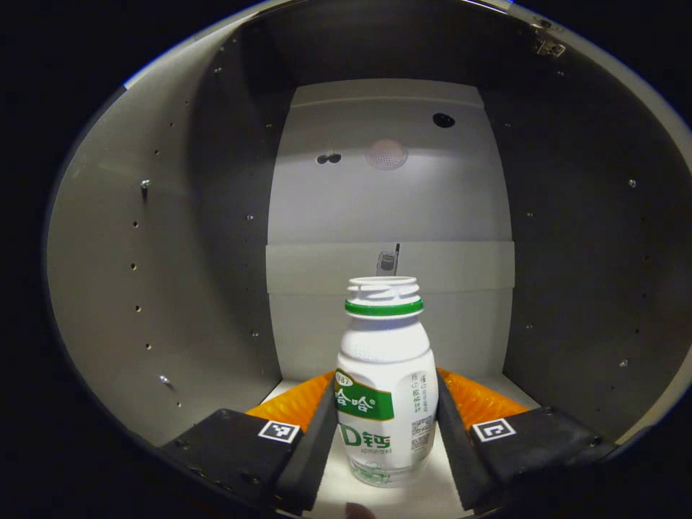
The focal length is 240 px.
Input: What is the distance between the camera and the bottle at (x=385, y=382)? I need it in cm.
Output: About 8.8 cm.
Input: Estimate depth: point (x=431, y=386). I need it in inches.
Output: About 3.7 in.
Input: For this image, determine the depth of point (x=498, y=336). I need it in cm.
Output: About 24.9 cm.
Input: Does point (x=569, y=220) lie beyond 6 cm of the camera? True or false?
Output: True.
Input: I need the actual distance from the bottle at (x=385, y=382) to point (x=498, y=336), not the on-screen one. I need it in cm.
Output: About 25.6 cm.
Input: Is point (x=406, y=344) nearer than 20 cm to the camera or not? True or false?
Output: True.
